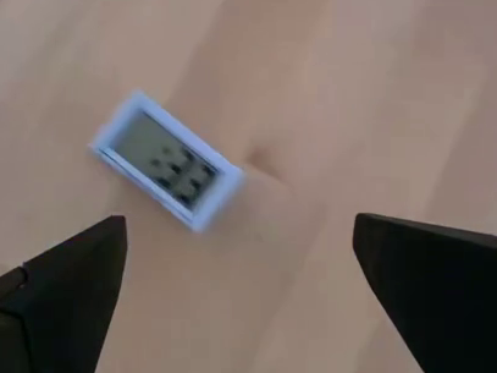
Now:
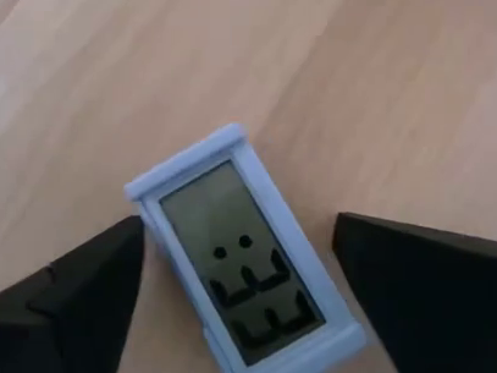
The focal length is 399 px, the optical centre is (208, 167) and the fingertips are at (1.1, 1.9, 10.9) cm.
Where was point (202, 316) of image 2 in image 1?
[156, 195]
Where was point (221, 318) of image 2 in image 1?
[169, 194]
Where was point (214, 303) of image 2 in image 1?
[162, 188]
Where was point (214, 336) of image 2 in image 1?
[170, 205]
